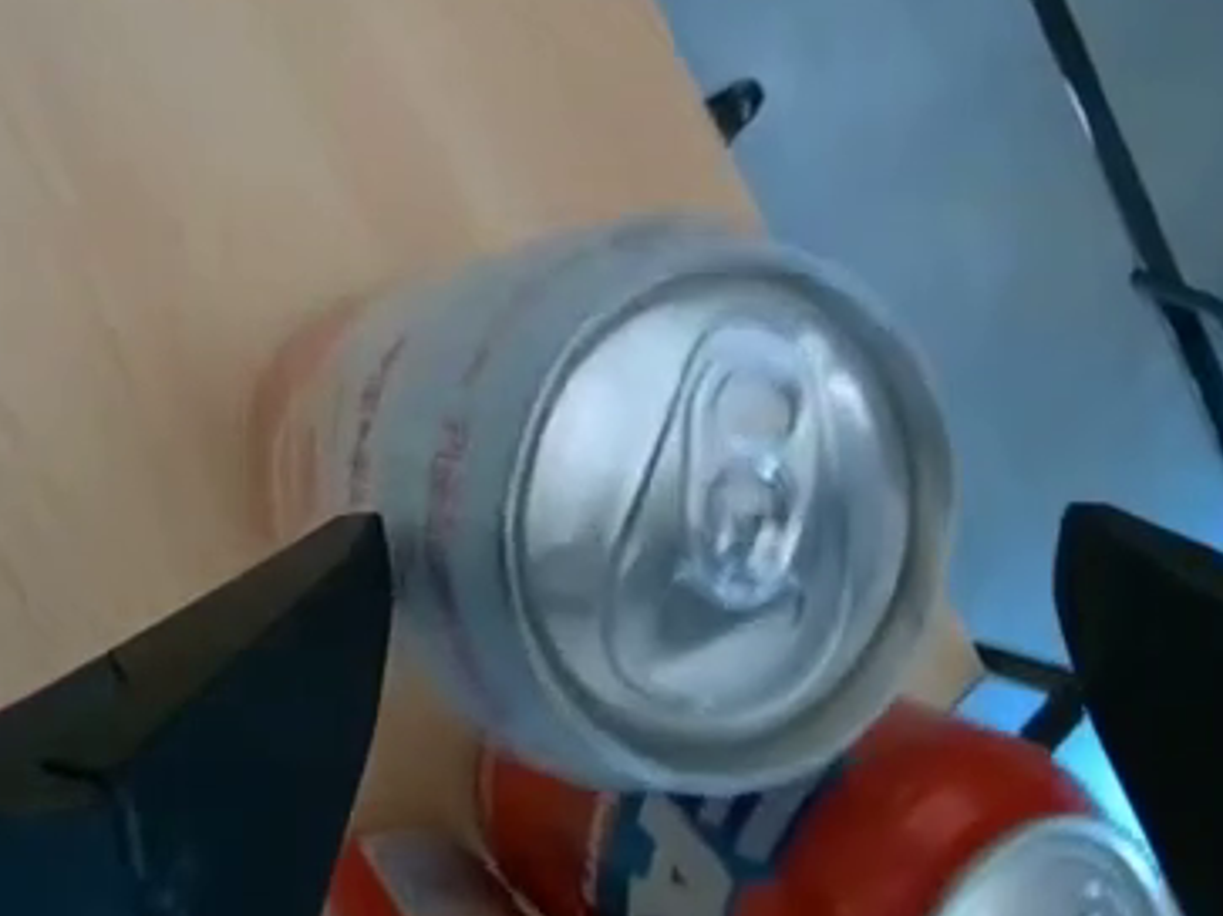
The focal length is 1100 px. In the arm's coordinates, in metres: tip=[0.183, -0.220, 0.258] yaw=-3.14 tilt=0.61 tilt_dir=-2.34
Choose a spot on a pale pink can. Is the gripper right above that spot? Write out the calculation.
Pale pink can: pixel (688, 547)
Where the gripper would land: (718, 572)
Gap right in the picture ≈ -0.005 m
Gap up in the picture ≈ 0.002 m
Picture right, in the arm's axes = (cos(yaw), sin(yaw)) = (cos(-3.14), sin(-3.14)) = (-1.000, -0.002)
Picture up, in the arm's axes = (-sin(yaw), cos(yaw)) = (0.002, -1.000)
Move = gap right × picture right + gap up × picture up = -0.005 × (-1.000, -0.002) + 0.002 × (0.002, -1.000) = (0.005, -0.002) m
Goal = tip + move = (0.183, -0.220) + (0.005, -0.002) = (0.188, -0.222) m
Distance to move = √(0.005² + (-0.002)²) = 0.005 m
Lined up (within 0.02 m)? 0.005 < 0.02, so yes
